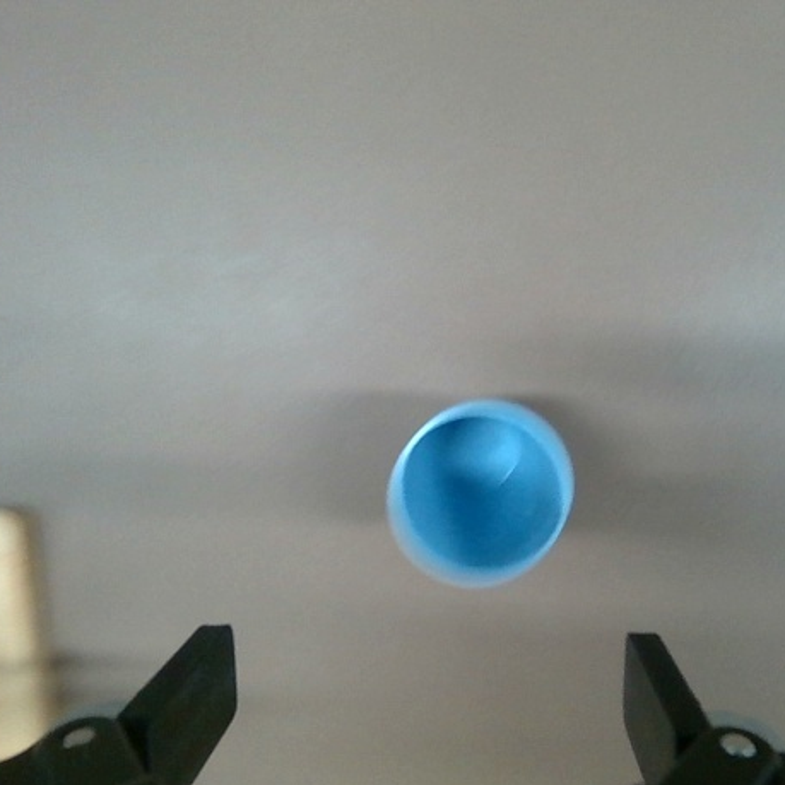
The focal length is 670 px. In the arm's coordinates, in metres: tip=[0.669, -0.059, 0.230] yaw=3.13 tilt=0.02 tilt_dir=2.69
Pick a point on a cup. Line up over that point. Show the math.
Cup: pixel (483, 491)
Spot straight below the gripper: (449, 486)
Gap right in the picture: about 0.020 m
Gap up in the picture: about -0.004 m
Picture right, in the arm's axes = (cos(yaw), sin(yaw)) = (cos(3.13), sin(3.13)) = (-1.000, 0.012)
Picture up, in the arm's axes = (-sin(yaw), cos(yaw)) = (-0.012, -1.000)
Move = gap right * picture right + gap up * picture up = 0.020 * (-1.000, 0.012) + (-0.004) * (-0.012, -1.000) = (-0.020, 0.004) m
New position = tip + move = (0.669, -0.059) + (-0.020, 0.004) = (0.649, -0.055) m
Distance to move = sqrt((-0.020)^2 + 0.004^2) = 0.02040 m
Lined up before the move (within 0.02 m)? 0.02040 >= 0.02, so no
